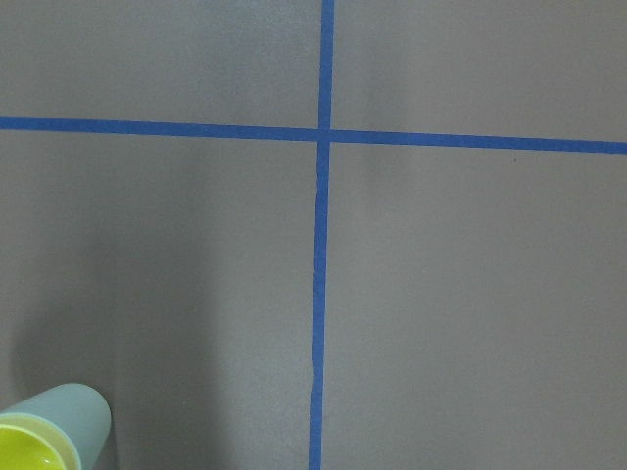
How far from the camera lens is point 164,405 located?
353 millimetres

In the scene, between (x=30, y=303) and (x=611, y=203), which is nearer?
(x=30, y=303)

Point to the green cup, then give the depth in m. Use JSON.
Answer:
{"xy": [77, 414], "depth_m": 0.298}

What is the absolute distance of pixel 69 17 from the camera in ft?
1.122

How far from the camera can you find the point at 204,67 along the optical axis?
352 mm

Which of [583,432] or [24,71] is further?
[583,432]

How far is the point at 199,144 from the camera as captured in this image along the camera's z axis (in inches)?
13.90

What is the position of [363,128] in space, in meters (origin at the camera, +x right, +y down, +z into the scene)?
(0.041, -0.084, 0.365)

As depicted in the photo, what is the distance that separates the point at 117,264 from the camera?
34.9cm

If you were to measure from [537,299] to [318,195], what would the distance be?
0.205m

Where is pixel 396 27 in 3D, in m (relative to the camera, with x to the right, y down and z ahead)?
(0.067, -0.167, 0.366)

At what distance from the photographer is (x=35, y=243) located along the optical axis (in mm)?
343

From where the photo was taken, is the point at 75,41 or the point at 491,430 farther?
the point at 491,430

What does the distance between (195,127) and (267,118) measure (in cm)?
5.7

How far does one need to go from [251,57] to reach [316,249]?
0.160 meters

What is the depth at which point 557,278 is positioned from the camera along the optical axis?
0.383 metres

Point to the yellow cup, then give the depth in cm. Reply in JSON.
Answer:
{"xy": [22, 453], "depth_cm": 27.5}

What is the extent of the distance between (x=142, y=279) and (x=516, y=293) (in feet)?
1.002

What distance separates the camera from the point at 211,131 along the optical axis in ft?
1.161
